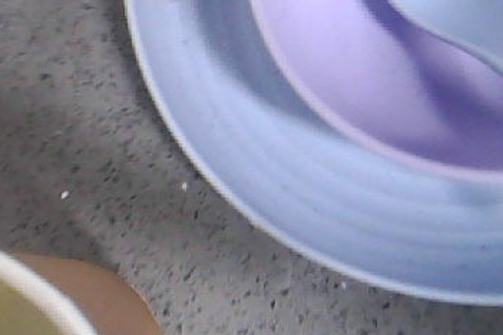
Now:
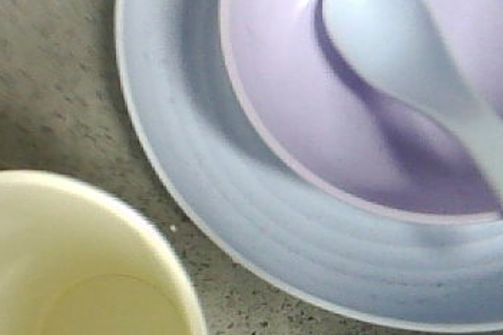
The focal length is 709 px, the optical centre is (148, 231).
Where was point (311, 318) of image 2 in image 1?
[337, 286]
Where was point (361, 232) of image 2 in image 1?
[396, 190]
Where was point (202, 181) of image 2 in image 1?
[218, 132]
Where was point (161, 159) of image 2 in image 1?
[172, 108]
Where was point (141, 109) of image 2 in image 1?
[149, 51]
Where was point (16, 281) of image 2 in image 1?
moved
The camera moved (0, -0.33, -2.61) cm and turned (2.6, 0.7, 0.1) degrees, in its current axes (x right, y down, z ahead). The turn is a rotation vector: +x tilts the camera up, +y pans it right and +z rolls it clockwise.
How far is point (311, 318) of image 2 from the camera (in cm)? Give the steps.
In image 1: (337, 286)
Lens distortion: small
Corrected for the turn = (337, 286) rotated by (-2.6, -0.7, -0.1) degrees = (329, 318)
Disparity in x = 329 - 311 = 18 px
Pixels from centre = 329 - 148 = 181 px
Depth = (focal length · move right - pixels from centre · move ahead) / disparity = (709 · 0 - 181 · (-2.61)) / 18 = (0 - (-472.41)) / 18 = 472.41 / 18 = 26.2 cm
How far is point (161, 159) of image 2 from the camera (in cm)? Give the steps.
In image 1: (172, 108)
Lens distortion: small
Corrected for the turn = (172, 108) rotated by (-2.6, -0.7, -0.1) degrees = (163, 141)
Disparity in y = 141 - 159 = -18 px
Pixels from centre = 141 - 231 = -90 px
Depth = (focal length · move down - pixels from centre · move ahead) / disparity = (709 · (-0.33) - (-90) · (-2.61)) / (-18) = (-233.97 - 234.9) / (-18) = -468.87 / (-18) = 26.0 cm
